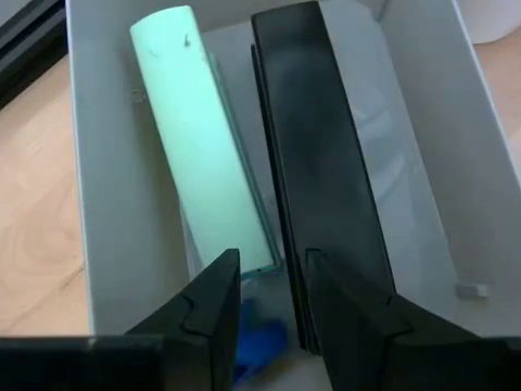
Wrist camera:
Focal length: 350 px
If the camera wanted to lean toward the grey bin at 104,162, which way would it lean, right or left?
left

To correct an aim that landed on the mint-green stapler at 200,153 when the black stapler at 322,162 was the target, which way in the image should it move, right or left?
right

